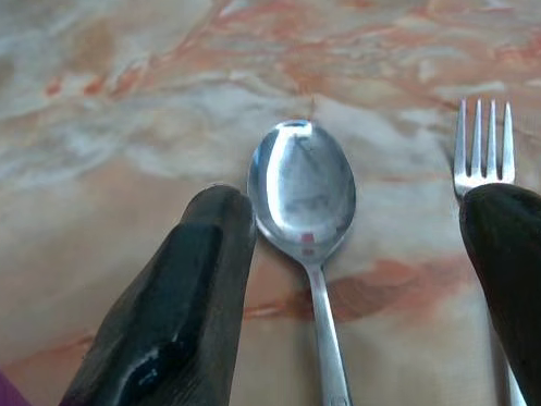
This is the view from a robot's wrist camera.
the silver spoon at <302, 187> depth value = 0.16 metres
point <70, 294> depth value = 0.15 metres
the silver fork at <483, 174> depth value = 0.17 metres
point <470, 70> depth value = 0.22 metres
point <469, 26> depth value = 0.25 metres
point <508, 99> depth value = 0.20 metres
